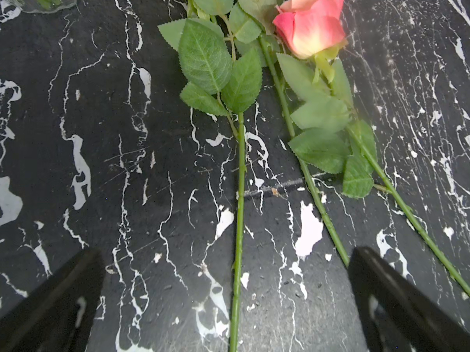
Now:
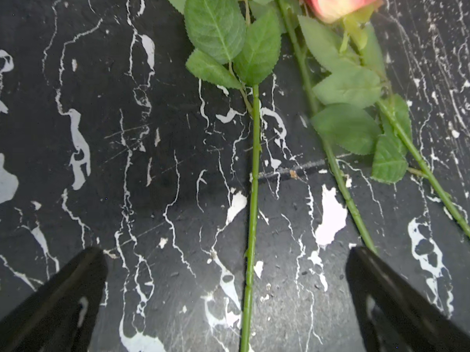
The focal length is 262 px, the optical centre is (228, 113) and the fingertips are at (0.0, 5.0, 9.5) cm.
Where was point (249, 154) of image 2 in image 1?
[236, 174]
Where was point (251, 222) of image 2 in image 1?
[238, 236]
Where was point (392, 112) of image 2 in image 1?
[358, 136]
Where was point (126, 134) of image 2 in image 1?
[124, 157]
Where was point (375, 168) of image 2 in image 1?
[345, 185]
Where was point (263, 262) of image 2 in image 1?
[248, 273]
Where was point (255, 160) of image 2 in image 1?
[241, 180]
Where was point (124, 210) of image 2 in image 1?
[122, 227]
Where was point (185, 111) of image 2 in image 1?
[178, 136]
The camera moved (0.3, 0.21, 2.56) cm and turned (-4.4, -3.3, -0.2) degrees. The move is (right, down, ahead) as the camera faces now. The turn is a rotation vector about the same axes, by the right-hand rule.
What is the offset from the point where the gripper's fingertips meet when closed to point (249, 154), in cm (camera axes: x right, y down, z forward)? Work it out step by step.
Same point in image 1: (236, 174)
Lens distortion: small
Without the rotation = (236, 174) rotated by (4.4, 3.3, 0.2) degrees = (251, 153)
Disparity in x = 251 − 249 = 2 px, too small to triangulate
Estimated depth ≈ 19.9 cm
Right of the camera ≈ 1.6 cm
Down from the camera ≈ 2.9 cm
Offset = (right, down, depth) − fingertips = (1.6, 2.9, 19.9) − (0.0, 5.0, 9.5) = (1.6, -2.1, 10.4) cm
Between the fingers? no
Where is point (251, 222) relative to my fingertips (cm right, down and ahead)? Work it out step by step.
Same point in image 1: (238, 236)
Lens distortion: small
Without the rotation = (238, 236) rotated by (4.4, 3.3, 0.2) degrees = (252, 213)
Disparity in y = 213 − 222 = -9 px, too small to triangulate
Estimated depth ≈ 18.4 cm
Right of the camera ≈ 1.6 cm
Down from the camera ≈ 7.2 cm
Offset = (right, down, depth) − fingertips = (1.6, 7.2, 18.4) − (0.0, 5.0, 9.5) = (1.6, 2.2, 8.9) cm
Between the fingers? no
